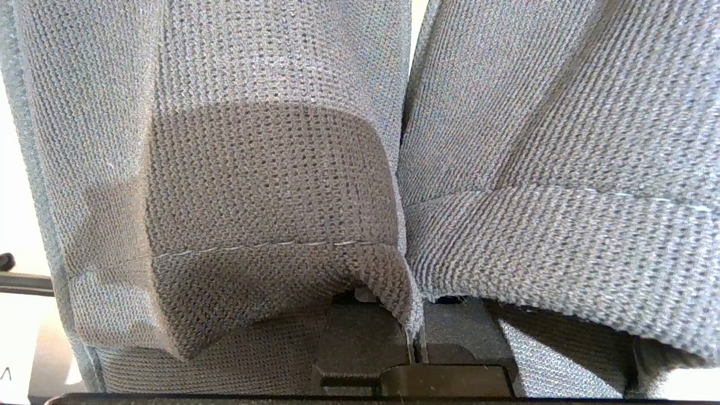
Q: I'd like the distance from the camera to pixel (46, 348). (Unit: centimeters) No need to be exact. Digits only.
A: 32
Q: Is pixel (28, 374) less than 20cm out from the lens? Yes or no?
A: no
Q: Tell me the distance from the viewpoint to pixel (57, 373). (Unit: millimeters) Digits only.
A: 323
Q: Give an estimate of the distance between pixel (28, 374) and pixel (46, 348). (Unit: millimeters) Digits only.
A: 30
